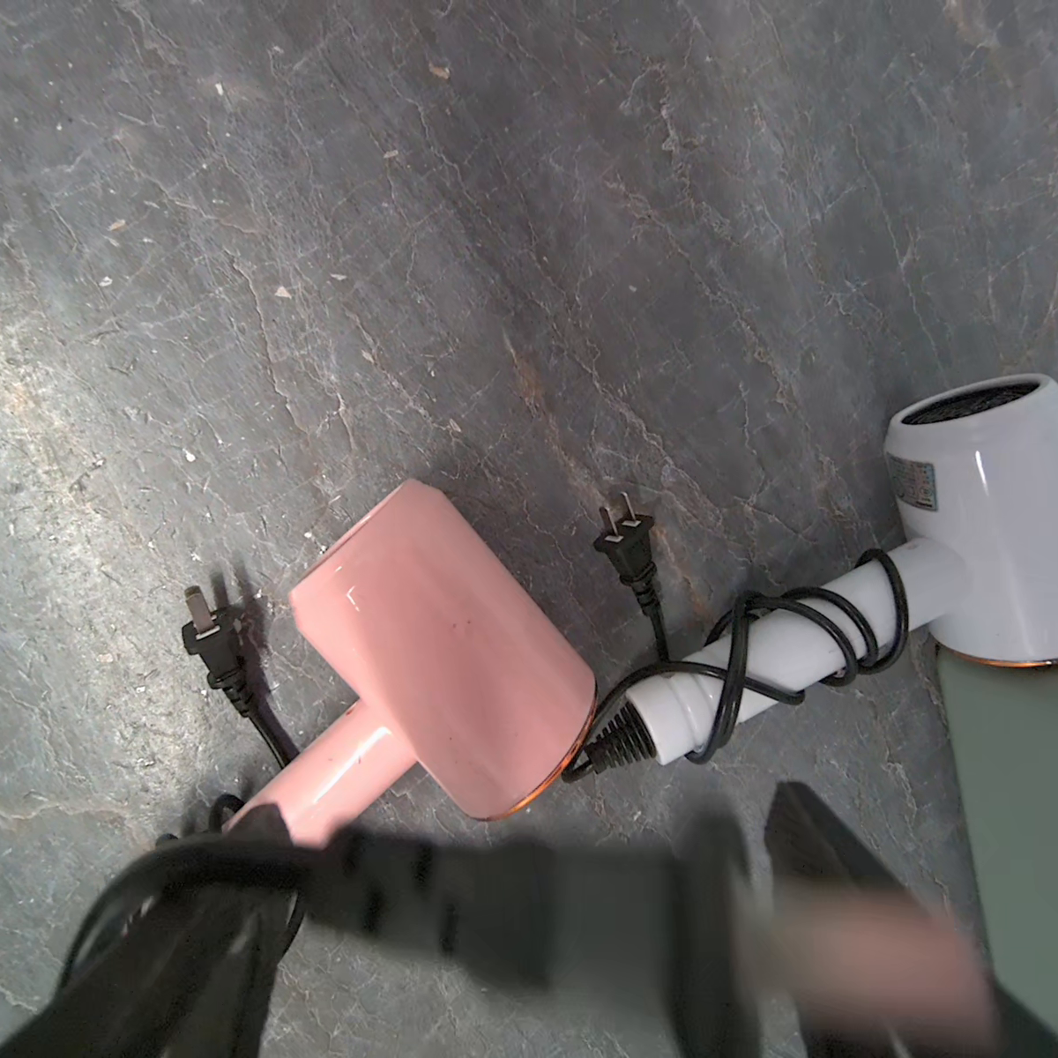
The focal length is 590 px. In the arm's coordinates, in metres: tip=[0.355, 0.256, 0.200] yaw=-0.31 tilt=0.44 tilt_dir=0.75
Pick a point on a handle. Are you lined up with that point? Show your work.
Handle: pixel (357, 758)
Where the gripper would land: (445, 637)
Error right in the picture ≈ -0.032 m
Error up in the picture ≈ -0.051 m
Picture right, in the arm's axes = (cos(yaw), sin(yaw)) = (cos(-0.31), sin(-0.31)) = (0.952, -0.305)
Picture up, in the arm's axes = (-sin(yaw), cos(yaw)) = (0.305, 0.952)
Move = error right × picture right + error up × picture up = -0.032 × (0.952, -0.305) + (-0.051) × (0.305, 0.952) = (-0.046, -0.039) m
Goal = tip + move = (0.355, 0.256) + (-0.046, -0.039) = (0.309, 0.217) m
Distance to move = √((-0.046)² + (-0.039)²) = 0.060 m
Lined up (within 0.02 m)? 0.060 ≥ 0.02, so no
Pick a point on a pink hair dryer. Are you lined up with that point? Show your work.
Pink hair dryer: pixel (474, 685)
Where the gripper would land: (445, 637)
Error right in the picture ≈ 0.011 m
Error up in the picture ≈ -0.017 m
Picture right, in the arm's axes = (cos(yaw), sin(yaw)) = (cos(-0.31), sin(-0.31)) = (0.952, -0.305)
Picture up, in the arm's axes = (-sin(yaw), cos(yaw)) = (0.305, 0.952)
Move = error right × picture right + error up × picture up = 0.011 × (0.952, -0.305) + (-0.017) × (0.305, 0.952) = (0.005, -0.020) m
Goal = tip + move = (0.355, 0.256) + (0.005, -0.020) = (0.360, 0.236) m
Distance to move = √(0.005² + (-0.020)²) = 0.021 m
Lined up (within 0.02 m)? 0.021 ≥ 0.02, so no
